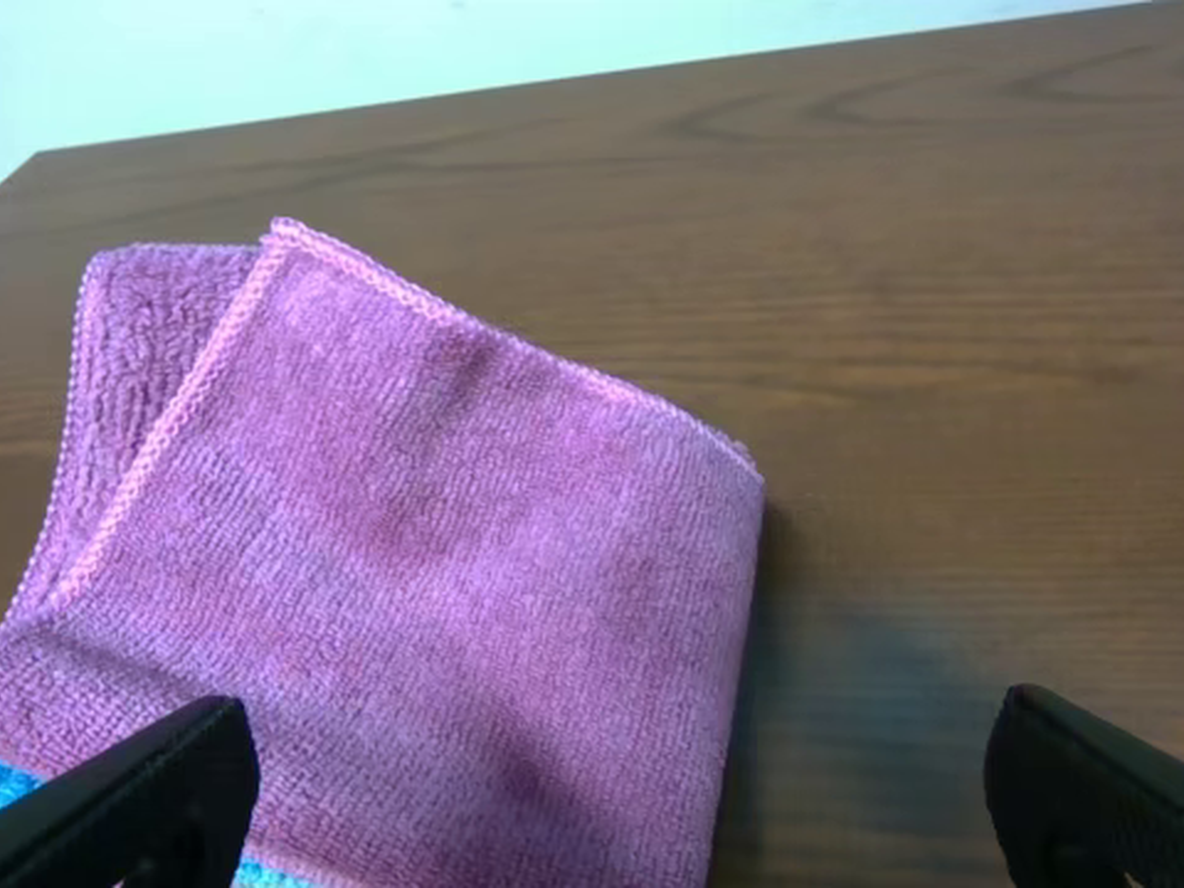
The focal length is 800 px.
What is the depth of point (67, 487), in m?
0.17
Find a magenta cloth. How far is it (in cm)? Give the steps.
Position in the image: (398, 534)
Opposite edges: (60, 456), (728, 726)
Size in the image = sqrt((728 - 60)^2 + (726 - 456)^2) = 721 px
True size ≈ 15.5 cm
Distance = focal length * true size / size in the image = 800 * 15.5 / 721 = 17.2 cm
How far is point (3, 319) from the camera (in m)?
0.47
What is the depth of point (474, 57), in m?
0.58
